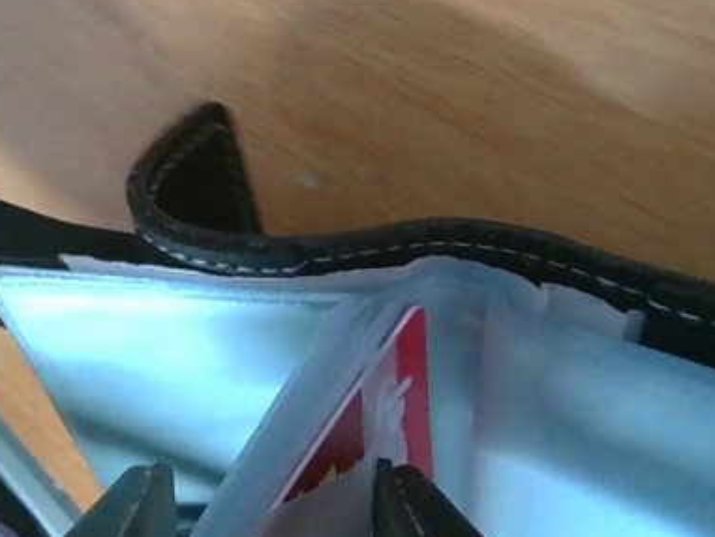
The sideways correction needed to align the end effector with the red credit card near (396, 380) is 0.6 inches to the right.
